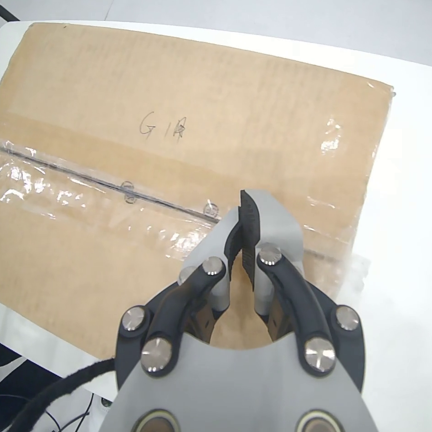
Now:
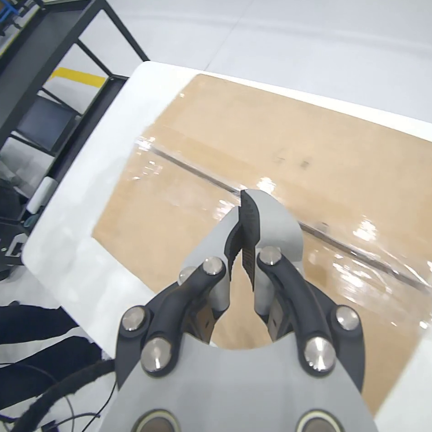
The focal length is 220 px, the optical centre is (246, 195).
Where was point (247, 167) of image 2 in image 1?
[109, 146]
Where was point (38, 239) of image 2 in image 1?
out of view
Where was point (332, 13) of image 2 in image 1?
out of view
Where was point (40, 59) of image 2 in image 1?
out of view
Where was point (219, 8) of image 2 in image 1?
out of view
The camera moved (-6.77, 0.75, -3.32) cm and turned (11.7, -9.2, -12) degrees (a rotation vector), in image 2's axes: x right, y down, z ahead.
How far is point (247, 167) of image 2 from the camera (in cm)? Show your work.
Same point in image 1: (109, 146)
Lens distortion: small
With the camera's turn undone = (109, 146) rotated by (-11.7, 9.2, 12) degrees = (164, 173)
Disparity in x = 164 − 247 = -83 px
Pixels from centre = 164 − 246 = -82 px
Depth = (focal length × move right − pixels from centre × move ahead) ÷ disparity = (220 × (-6.77) − (-82) × (-3.32)) ÷ (-83) = (-1489.4 − 272.24) ÷ (-83) = -1761.64 ÷ (-83) = 21.2 cm
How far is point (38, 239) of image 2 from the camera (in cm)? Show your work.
Same point in image 1: out of view, so can't triangulate
Depth by eye ≈ 48.0 cm
